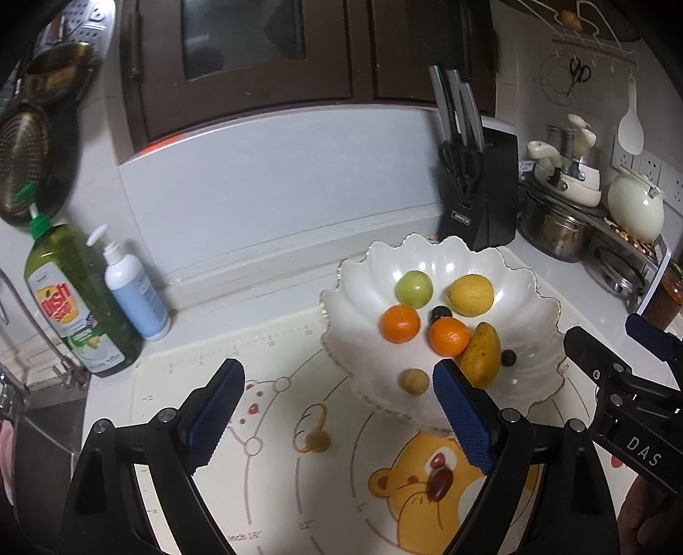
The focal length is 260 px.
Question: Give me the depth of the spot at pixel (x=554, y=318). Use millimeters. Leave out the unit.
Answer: 233

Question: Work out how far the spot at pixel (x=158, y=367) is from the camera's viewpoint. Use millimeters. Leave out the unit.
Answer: 290

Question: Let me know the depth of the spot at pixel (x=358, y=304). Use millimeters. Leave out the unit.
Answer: 325

